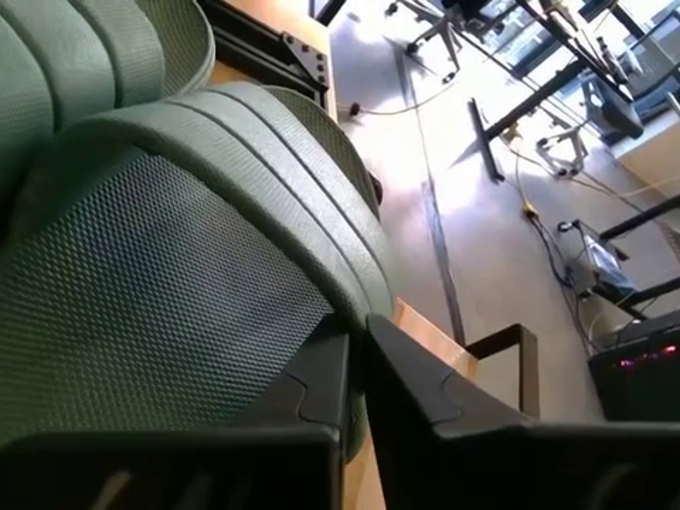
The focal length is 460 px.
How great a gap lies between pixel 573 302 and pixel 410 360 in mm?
3299

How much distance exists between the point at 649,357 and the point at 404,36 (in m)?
2.70

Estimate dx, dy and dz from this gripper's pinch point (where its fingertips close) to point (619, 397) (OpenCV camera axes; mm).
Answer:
(1512, 755, 2456)

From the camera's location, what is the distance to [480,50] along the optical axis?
3.87 metres

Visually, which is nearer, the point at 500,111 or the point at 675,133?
the point at 500,111

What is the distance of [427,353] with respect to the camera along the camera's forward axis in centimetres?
8.5

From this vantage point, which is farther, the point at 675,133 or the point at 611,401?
the point at 675,133

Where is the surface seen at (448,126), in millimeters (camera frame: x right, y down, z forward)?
(741, -884, 3209)

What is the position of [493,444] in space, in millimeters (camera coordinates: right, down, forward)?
(14, 18, 44)

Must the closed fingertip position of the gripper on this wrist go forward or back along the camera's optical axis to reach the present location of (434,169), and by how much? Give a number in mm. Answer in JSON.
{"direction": "forward", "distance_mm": 2669}

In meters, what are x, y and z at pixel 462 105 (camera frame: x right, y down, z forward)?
(0.929, -1.141, 3.558)

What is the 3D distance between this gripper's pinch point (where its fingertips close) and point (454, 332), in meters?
2.08

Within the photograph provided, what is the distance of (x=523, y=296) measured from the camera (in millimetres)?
2650

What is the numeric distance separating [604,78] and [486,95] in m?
1.18

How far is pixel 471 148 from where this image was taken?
10.694ft

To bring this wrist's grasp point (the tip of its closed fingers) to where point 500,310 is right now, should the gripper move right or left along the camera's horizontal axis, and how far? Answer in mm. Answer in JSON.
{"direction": "right", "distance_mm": 827}

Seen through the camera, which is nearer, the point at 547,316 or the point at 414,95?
the point at 547,316

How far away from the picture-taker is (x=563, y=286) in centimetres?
305.2

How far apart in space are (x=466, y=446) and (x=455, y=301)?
2.25 m

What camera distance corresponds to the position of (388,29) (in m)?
3.42

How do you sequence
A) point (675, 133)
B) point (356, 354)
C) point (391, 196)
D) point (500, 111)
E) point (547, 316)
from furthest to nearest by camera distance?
point (675, 133) → point (500, 111) → point (547, 316) → point (391, 196) → point (356, 354)

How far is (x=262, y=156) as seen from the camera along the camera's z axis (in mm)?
104

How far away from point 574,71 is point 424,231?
5.597ft

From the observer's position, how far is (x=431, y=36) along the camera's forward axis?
353.1 centimetres

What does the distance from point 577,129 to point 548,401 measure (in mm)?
3129

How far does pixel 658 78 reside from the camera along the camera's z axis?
12.470 ft

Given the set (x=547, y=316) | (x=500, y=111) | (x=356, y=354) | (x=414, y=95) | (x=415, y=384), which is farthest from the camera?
(x=500, y=111)
